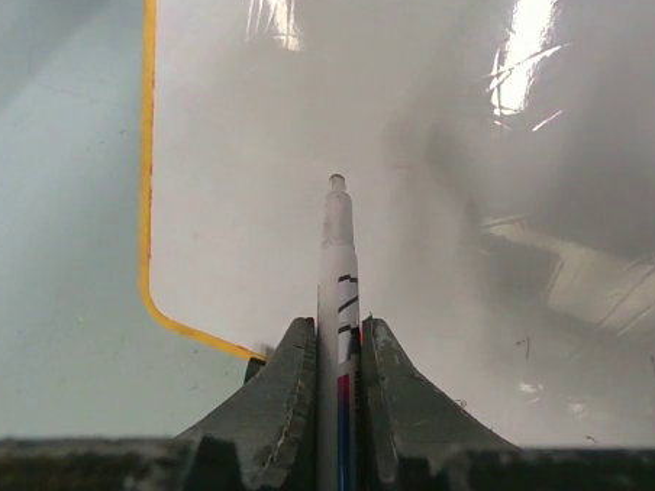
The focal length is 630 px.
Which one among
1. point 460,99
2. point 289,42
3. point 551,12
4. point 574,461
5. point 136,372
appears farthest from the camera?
point 136,372

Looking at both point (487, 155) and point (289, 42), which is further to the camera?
point (289, 42)

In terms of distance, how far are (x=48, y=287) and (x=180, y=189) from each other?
12.9cm

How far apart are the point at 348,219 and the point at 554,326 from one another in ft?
0.374

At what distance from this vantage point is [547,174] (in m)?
0.221

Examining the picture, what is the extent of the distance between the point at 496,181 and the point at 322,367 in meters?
0.136

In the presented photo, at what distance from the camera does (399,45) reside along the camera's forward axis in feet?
0.761

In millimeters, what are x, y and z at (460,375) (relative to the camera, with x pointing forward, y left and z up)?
(258, -56, -55)

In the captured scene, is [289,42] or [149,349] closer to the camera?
[289,42]

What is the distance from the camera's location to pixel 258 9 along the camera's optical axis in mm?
252

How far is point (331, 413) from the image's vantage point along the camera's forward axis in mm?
108

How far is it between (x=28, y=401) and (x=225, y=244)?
0.144m

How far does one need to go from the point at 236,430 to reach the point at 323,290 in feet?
0.215

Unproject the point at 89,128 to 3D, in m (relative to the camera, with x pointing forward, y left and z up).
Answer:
(0.428, 0.162, 0.079)

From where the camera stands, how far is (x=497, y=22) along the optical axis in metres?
0.215

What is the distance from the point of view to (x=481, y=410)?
25.8 cm

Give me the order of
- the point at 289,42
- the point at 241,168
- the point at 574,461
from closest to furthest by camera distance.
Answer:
the point at 574,461
the point at 289,42
the point at 241,168

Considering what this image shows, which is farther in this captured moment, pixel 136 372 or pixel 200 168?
pixel 136 372

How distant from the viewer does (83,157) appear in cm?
41.6

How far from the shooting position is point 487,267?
9.47 inches

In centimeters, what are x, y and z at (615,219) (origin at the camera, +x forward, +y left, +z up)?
(21.5, -10.1, 0.9)

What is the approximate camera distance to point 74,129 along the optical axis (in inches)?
16.91

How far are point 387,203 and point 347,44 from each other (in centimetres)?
6.3
